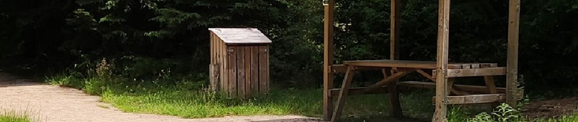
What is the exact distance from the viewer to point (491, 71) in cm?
990

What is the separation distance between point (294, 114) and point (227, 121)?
49.0 inches

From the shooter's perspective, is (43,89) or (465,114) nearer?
(465,114)

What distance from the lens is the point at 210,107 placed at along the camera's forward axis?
492 inches

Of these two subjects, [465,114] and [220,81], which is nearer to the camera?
[465,114]

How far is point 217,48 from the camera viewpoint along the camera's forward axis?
45.5ft

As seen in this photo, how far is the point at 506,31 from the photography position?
47.2 ft

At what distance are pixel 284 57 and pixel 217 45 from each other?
307 centimetres

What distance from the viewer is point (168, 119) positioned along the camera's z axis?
37.1 feet

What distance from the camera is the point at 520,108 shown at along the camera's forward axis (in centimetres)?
1038

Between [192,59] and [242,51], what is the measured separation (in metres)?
3.36

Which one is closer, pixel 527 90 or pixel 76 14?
pixel 527 90

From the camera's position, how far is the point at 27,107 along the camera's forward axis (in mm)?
12061

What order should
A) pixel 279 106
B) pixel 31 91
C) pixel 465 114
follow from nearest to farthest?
pixel 465 114
pixel 279 106
pixel 31 91

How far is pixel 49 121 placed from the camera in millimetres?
11017

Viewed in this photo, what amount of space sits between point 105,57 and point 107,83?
1.70 metres

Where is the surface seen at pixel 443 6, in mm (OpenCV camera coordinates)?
(1604, -563, 9183)

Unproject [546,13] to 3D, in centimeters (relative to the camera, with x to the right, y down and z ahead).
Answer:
(376, -70, 1291)

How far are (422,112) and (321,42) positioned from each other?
4.91m

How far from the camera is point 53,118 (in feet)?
37.1

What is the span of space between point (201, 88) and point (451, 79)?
607 cm

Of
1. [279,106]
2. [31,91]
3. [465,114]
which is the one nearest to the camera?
[465,114]

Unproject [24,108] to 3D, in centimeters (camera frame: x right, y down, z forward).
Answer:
(-377, 68, 1267)
